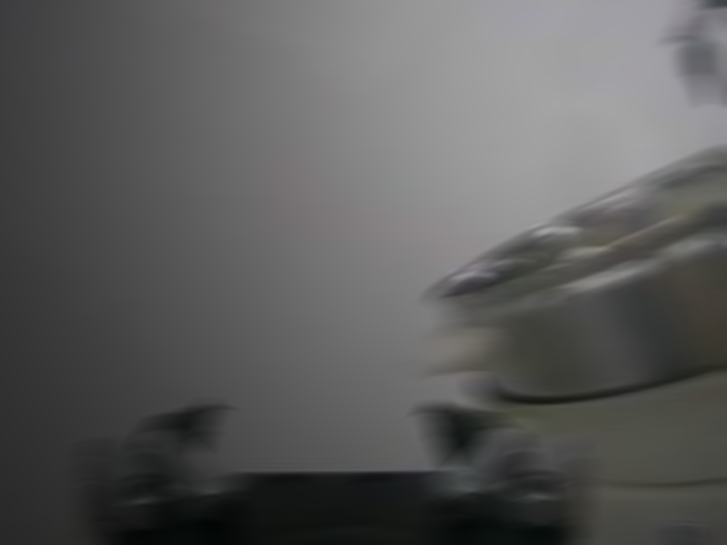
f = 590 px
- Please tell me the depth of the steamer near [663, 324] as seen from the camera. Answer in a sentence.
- The steamer near [663, 324] has a depth from the camera of 28.0 cm.
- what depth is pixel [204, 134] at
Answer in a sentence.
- Along the camera's viewing axis, pixel [204, 134] is 63.8 cm out.
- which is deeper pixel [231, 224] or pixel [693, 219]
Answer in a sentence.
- Looking at pixel [231, 224] and pixel [693, 219], the one further back is pixel [231, 224].
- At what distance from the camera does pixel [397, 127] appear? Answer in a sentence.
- The depth of pixel [397, 127] is 73.0 cm.
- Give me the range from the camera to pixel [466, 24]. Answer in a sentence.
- In camera coordinates, pixel [466, 24] has a depth of 76.8 cm.
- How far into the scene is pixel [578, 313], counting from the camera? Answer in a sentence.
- The distance between the lens and pixel [578, 313] is 29.8 cm.
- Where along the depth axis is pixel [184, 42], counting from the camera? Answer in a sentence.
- The distance from the camera to pixel [184, 42] is 63.4 cm.
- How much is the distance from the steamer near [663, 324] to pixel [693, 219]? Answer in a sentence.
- The real-world distance between the steamer near [663, 324] and pixel [693, 219] is approximately 4.8 cm.
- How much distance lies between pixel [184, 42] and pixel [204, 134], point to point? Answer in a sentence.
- The Euclidean distance from pixel [184, 42] to pixel [204, 134] measures 10.5 cm.
